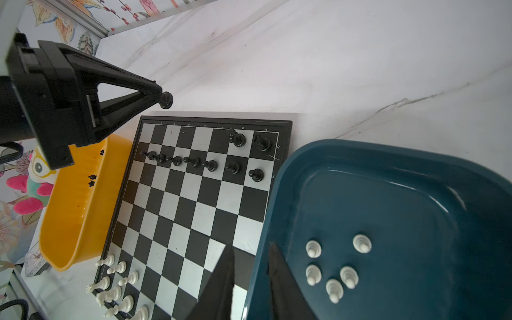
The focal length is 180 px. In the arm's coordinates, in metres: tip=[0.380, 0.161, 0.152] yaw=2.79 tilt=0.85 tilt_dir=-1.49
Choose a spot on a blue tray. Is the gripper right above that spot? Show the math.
Blue tray: pixel (429, 204)
Spot straight below the gripper: (296, 227)
Error right in the picture ~ 0.125 m
Error up in the picture ~ 0.022 m
Picture right, in the arm's axes = (cos(yaw), sin(yaw)) = (cos(2.79), sin(2.79)) = (-0.939, 0.344)
Picture up, in the arm's axes = (-sin(yaw), cos(yaw)) = (-0.344, -0.939)
Move = error right * picture right + error up * picture up = 0.125 * (-0.939, 0.344) + 0.022 * (-0.344, -0.939) = (-0.125, 0.022) m
Target = tip + move = (0.380, 0.161) + (-0.125, 0.022) = (0.255, 0.183) m
Distance to move = sqrt((-0.125)**2 + 0.022**2) = 0.127 m
Lined up (within 0.02 m)? 0.127 >= 0.02, so no
